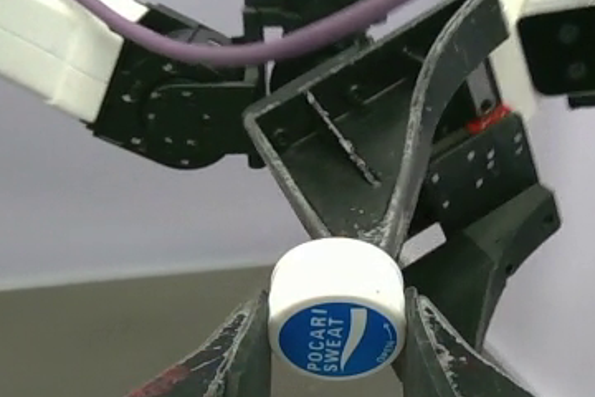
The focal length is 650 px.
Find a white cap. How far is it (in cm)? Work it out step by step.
Pixel: (336, 290)
Endpoints: (336, 239), (336, 377)
Size in pixels = 377 - 239 = 138 px
Physical size: about 2.9 cm
Depth = focal length * physical size / size in pixels = 650 * 2.9 / 138 = 13.7 cm
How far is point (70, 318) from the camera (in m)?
0.721
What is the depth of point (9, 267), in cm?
80.2
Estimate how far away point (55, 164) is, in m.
0.764
